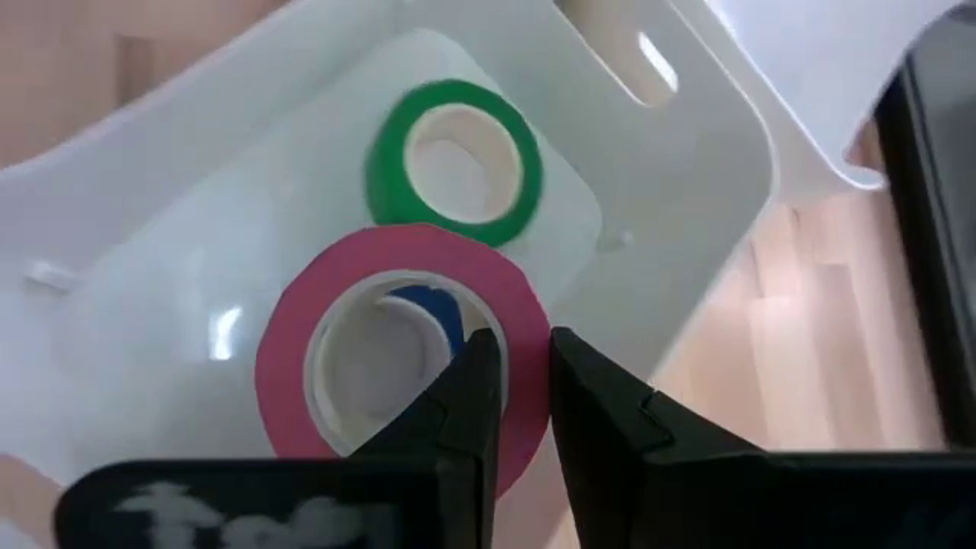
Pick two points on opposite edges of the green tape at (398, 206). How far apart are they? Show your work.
Actual span: about 6.2 cm
Edges: (376, 143), (542, 176)
Span in pixels = sqrt((542 - 376)^2 + (176 - 143)^2) = 169 px
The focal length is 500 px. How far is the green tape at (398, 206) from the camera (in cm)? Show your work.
Distance = focal length * actual span / span in pixels = 500 * 6.2 / 169 = 18.3 cm
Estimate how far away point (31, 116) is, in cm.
15.1
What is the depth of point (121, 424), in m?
0.15
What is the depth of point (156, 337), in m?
0.15
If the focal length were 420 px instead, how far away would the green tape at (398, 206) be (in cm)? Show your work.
Distance = focal length * actual span / span in pixels = 420 * 6.2 / 169 = 15.4 cm
